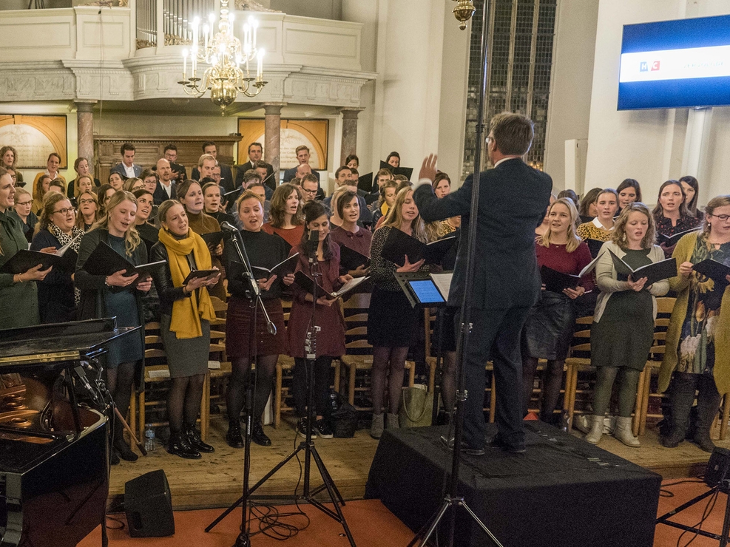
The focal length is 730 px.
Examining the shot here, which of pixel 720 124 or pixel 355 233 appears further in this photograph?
pixel 720 124

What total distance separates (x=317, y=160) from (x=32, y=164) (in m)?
5.26

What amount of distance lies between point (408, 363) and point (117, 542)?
2175 millimetres

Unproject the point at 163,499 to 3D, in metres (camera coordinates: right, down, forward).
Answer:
(-0.94, 1.05, 3.42)

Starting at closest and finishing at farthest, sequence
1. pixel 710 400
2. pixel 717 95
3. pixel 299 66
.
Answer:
1. pixel 710 400
2. pixel 717 95
3. pixel 299 66

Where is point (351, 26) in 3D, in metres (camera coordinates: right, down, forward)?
(-0.22, -4.08, 12.05)

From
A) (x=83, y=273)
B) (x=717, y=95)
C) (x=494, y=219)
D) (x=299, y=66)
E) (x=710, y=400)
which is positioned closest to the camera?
(x=494, y=219)

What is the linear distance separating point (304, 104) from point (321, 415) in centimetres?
807

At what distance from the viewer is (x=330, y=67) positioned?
467 inches

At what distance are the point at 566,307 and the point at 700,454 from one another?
1.29 meters

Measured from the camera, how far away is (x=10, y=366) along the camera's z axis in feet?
8.01

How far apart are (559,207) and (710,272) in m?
0.94

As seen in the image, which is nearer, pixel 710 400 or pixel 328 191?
pixel 710 400

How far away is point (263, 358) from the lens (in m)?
4.35

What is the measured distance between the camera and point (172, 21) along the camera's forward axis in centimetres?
1154

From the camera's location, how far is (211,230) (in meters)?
5.53

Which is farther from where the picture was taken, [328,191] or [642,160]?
[328,191]

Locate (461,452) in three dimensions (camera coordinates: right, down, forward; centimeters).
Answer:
(47, 87, 356)

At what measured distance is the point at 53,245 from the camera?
4.53 metres

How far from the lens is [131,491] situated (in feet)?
11.3

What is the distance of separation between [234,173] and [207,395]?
9527mm

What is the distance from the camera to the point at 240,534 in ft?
10.9

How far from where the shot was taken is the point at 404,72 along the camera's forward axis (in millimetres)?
12321
